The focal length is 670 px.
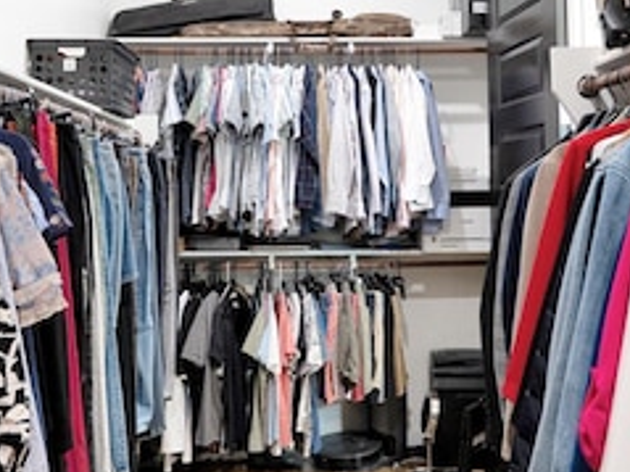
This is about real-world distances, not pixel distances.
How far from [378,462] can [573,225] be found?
7.86 ft

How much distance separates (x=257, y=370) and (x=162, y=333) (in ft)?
2.57

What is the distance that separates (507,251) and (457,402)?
6.25 feet

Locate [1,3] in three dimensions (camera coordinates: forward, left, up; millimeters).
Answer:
(2374, 1119, 828)

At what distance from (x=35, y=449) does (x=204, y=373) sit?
2.01 metres

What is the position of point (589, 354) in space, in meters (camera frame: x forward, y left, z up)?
(0.96, -0.39, -0.17)

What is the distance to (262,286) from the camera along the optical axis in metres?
3.18

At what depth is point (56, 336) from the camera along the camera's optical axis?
49.0 inches

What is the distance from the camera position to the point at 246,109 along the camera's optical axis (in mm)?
3043

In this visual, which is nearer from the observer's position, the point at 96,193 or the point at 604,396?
the point at 604,396

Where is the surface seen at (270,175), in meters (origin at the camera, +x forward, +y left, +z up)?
(3.09, 0.21, 0.28)

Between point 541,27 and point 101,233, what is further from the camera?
point 541,27

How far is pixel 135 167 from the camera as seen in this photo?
2.24m

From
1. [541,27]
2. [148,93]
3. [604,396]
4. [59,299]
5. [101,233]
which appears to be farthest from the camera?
[148,93]

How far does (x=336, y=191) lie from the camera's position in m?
3.06

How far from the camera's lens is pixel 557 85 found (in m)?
1.75

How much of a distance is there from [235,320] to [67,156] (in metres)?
1.59

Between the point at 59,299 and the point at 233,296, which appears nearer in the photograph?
the point at 59,299

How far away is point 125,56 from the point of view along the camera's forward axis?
8.64 ft

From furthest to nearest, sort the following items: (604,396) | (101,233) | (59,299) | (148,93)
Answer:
(148,93) → (101,233) → (59,299) → (604,396)

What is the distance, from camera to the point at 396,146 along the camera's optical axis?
313cm

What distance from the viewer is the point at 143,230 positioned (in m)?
2.26

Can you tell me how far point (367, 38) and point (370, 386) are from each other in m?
1.63
